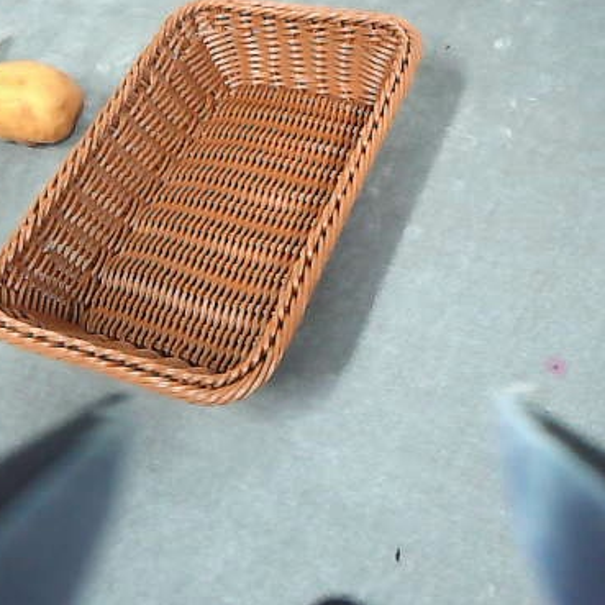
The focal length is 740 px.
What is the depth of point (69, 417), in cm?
44.6
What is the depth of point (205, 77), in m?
0.553
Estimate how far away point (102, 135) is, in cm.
48.7
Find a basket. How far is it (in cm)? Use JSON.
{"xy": [161, 268], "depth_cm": 48.2}
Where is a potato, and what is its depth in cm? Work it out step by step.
Position in the image: (23, 100)
Edge pixels: (18, 140), (33, 61)
Size in pixels = sqrt((33 - 18)^2 + (140 - 61)^2) = 80 px
Real size: about 5.9 cm
Distance from the camera = focal length * real size / size in pixels = 740 * 5.9 / 80 = 54.6 cm
